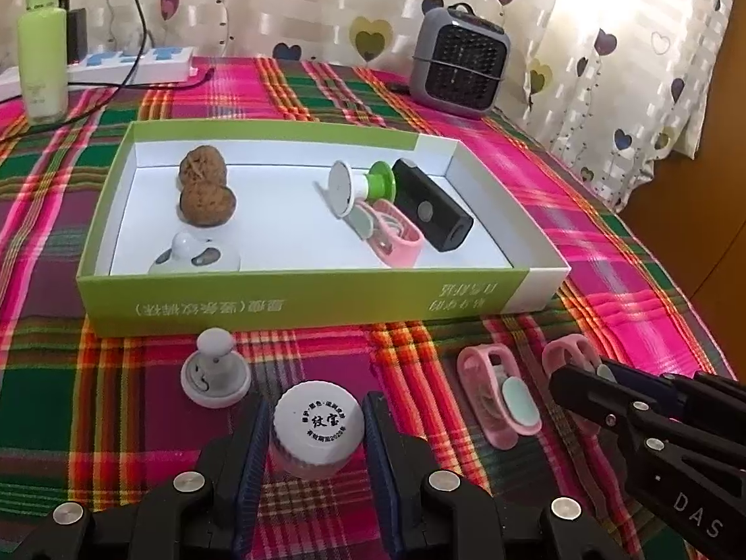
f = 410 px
Operator: Which side of the white-and-green spool, left or right from the camera's view, can a gripper come in from sideways with no risk of bumping the green bottle near (41, 43)?
[1] left
[2] right
Robot: [2] right
Operator: Would pulling the white-and-green spool toward the white knobbed lid mean dragging it to the right in the image?
[1] no
[2] yes
Robot: [1] no
Operator: Measuring how far the white knobbed lid is from the green bottle near (41, 43), with the tape's end hooked on the green bottle near (41, 43), which way does the tape run across the photo: left or right?
[1] right
[2] left
Robot: [1] right
Operator: Reading the picture downward from its upper edge, which comes last, the pink clip or the green bottle near (41, 43)?
[1] the pink clip
[2] the green bottle
Robot: [1] the pink clip
